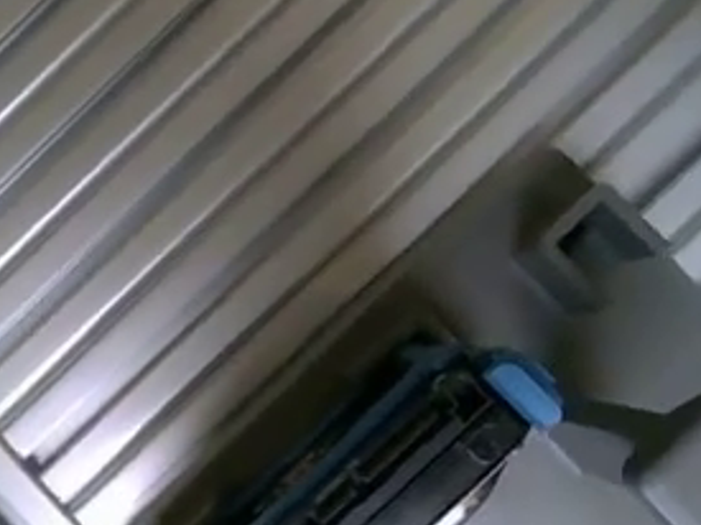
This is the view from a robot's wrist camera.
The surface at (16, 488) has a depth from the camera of 354 mm.
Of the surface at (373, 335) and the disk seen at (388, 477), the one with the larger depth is the surface at (373, 335).
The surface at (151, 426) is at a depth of 360 mm.
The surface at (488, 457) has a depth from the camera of 208 mm.
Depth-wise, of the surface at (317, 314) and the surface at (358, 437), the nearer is the surface at (358, 437).
